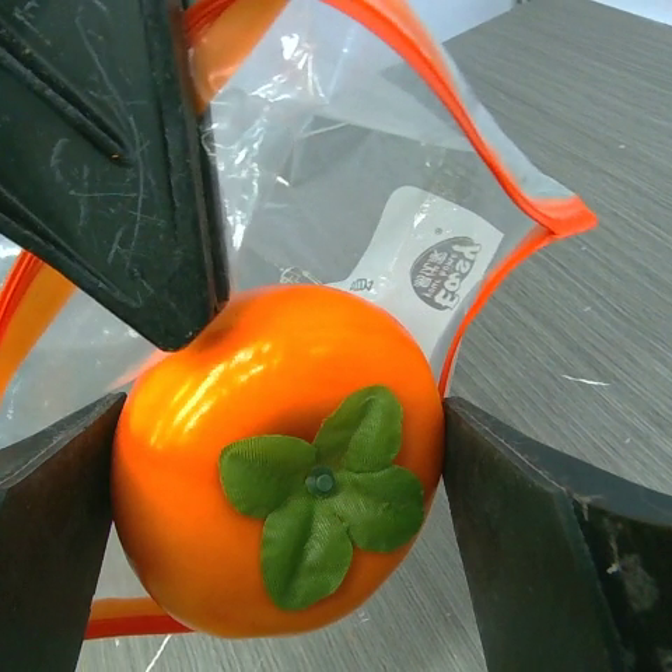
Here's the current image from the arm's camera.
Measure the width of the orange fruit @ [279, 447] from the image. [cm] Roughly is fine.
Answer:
approximately 7 centimeters
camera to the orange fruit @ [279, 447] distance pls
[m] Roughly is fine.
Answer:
approximately 0.11 meters
